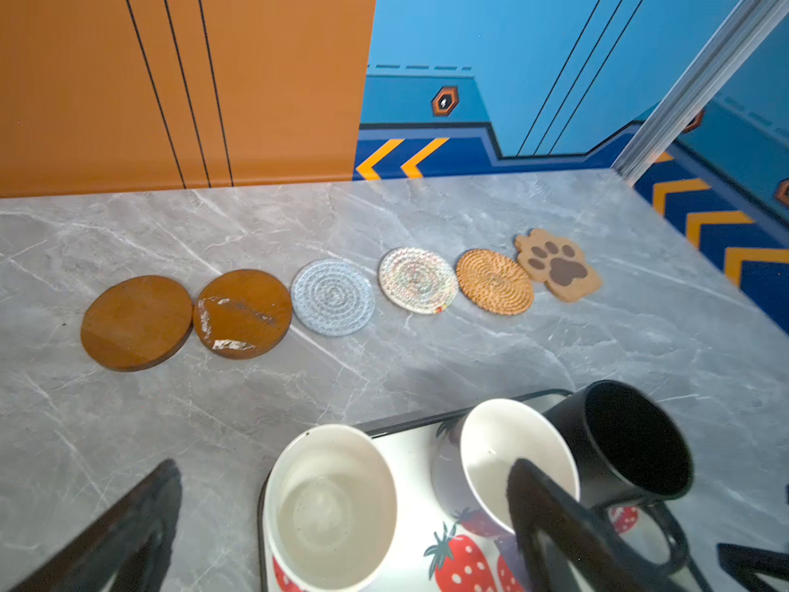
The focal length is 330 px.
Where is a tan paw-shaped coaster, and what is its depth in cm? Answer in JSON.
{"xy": [553, 262], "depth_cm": 48.8}
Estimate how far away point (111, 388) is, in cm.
32.6
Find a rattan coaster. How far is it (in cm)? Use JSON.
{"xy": [493, 278], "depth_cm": 45.8}
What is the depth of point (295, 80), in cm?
44.9
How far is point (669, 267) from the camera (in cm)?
52.1
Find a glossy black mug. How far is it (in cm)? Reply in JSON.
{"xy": [625, 440], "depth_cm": 29.4}
